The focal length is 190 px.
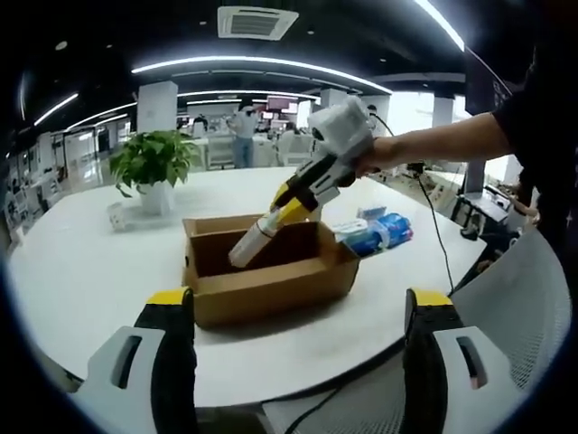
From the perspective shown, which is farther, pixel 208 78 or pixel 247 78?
pixel 247 78

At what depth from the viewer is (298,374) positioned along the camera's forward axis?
0.656 ft

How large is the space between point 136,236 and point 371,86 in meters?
6.771

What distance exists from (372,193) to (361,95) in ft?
22.450

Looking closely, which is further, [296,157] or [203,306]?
[296,157]

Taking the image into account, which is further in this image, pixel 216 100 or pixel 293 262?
pixel 216 100

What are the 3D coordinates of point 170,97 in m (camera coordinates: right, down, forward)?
(-3.694, -3.341, 3.934)

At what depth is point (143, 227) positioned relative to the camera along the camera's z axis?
483mm

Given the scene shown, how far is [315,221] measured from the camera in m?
0.436

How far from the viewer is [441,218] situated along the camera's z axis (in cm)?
72.1

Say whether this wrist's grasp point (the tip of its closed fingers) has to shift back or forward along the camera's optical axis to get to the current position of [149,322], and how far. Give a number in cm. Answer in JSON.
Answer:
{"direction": "back", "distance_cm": 6.7}

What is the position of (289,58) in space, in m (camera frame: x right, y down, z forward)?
(-0.176, -3.691, 3.531)

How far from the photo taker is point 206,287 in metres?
0.332

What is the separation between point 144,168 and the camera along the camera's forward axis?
45.4cm

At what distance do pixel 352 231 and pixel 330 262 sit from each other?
94mm

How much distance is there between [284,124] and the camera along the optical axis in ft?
12.067

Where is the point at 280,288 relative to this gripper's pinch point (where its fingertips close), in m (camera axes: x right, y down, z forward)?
(-0.021, 0.063, 0.141)

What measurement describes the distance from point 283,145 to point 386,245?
281.4 cm

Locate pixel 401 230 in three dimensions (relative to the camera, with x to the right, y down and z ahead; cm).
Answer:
(31.5, 5.5, 51.5)

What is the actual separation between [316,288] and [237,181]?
0.788 meters

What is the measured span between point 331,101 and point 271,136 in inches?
161.37

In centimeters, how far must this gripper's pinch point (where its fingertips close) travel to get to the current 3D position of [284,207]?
16.5

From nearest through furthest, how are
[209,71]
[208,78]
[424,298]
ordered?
[424,298]
[209,71]
[208,78]

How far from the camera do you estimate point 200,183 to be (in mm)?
893

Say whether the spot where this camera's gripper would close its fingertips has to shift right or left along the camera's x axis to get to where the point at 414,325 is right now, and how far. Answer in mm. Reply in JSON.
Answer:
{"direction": "right", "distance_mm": 61}

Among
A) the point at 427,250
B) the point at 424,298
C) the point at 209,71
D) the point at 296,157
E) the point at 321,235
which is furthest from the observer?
the point at 209,71

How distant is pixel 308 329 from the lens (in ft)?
0.906
